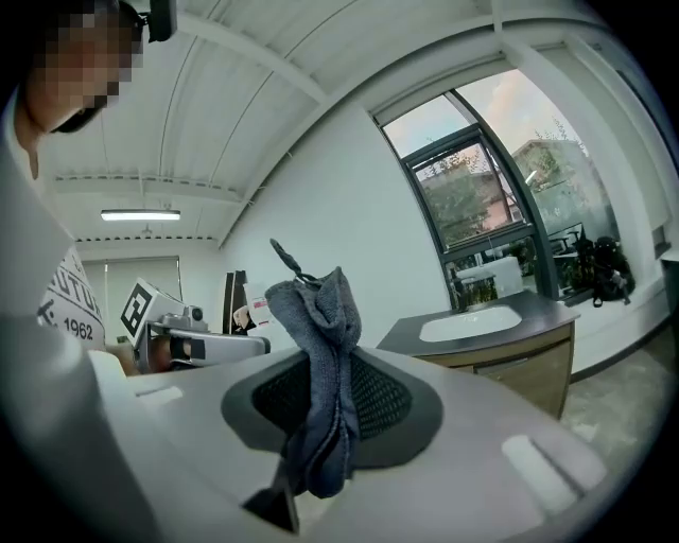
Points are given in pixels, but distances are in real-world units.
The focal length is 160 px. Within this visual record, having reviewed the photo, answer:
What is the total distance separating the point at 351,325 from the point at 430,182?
153.6 cm

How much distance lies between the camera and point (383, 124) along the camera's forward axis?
123.2cm

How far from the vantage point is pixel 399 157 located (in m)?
1.217

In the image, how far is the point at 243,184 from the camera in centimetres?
220.7

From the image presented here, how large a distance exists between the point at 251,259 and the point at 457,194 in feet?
9.360

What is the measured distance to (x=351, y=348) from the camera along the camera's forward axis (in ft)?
0.295

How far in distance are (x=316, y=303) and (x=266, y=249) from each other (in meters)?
2.339

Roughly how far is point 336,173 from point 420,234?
0.953 metres

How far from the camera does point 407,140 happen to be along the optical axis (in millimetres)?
1231

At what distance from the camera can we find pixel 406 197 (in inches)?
40.25

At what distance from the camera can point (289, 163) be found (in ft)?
5.960

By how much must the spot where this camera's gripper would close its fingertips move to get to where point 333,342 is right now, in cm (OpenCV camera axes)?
(0.6, -1.1, -2.0)

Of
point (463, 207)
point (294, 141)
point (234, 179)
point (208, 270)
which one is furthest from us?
point (208, 270)

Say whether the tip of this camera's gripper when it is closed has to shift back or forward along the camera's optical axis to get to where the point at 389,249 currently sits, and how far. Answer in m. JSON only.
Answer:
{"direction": "forward", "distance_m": 1.011}

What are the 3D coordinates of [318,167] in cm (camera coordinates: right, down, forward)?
(-18.2, -105.7, 151.5)

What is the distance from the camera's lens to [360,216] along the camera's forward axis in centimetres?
125.8

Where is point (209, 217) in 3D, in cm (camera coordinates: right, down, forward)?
(-256.8, -101.3, 268.5)

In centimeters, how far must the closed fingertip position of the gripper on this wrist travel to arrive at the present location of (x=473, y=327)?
75.9

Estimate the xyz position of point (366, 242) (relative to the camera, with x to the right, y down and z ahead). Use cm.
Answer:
(23.7, -20.0, 123.3)

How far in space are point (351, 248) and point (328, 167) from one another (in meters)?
0.872

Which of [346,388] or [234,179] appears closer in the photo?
[346,388]

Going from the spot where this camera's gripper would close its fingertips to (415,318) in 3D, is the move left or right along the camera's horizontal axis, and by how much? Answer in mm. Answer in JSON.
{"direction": "right", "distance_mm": 492}

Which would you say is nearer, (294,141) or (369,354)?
(369,354)

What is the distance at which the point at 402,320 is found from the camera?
93.5 cm

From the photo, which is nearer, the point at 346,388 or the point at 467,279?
the point at 346,388

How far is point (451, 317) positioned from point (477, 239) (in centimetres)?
66.0

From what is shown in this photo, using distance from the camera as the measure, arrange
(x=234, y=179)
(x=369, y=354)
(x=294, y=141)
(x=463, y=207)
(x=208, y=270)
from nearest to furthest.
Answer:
(x=369, y=354), (x=463, y=207), (x=294, y=141), (x=234, y=179), (x=208, y=270)
